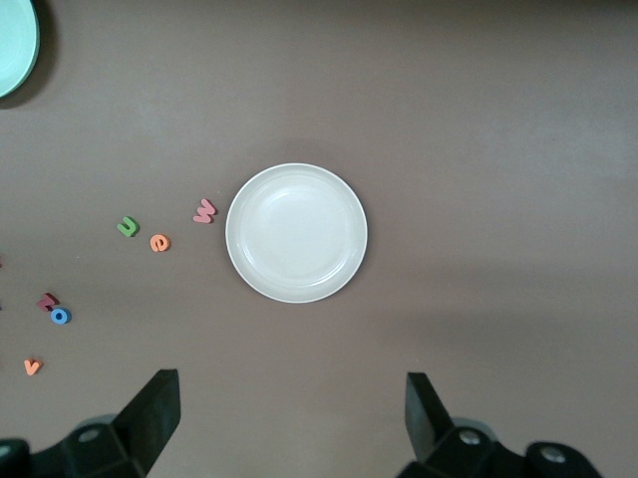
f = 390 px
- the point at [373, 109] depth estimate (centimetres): 53.8
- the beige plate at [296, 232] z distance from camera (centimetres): 56.0
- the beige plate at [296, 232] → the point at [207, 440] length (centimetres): 38.1
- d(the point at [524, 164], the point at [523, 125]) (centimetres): 5.4
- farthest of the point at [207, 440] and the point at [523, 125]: point at [207, 440]
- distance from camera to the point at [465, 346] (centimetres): 58.9
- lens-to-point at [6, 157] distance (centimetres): 56.6
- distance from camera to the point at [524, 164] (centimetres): 54.4
